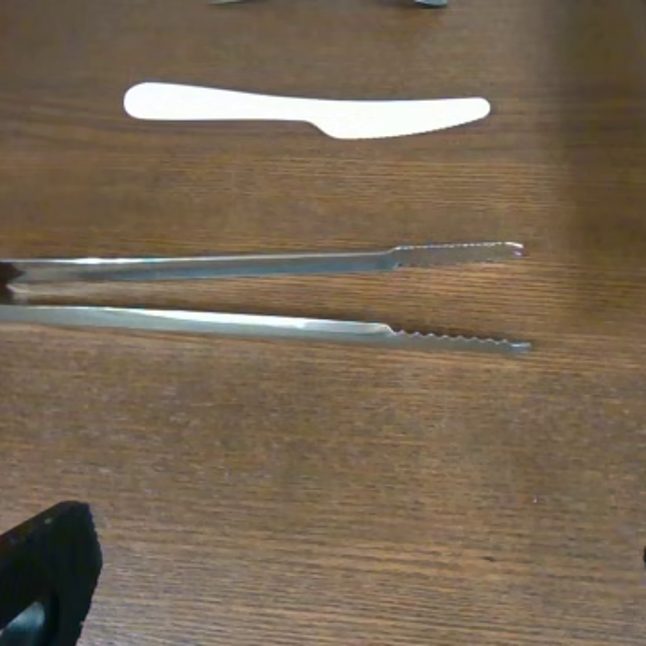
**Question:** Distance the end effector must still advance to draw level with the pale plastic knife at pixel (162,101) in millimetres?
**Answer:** 234 millimetres

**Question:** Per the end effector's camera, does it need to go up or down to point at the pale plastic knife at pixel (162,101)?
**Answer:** up

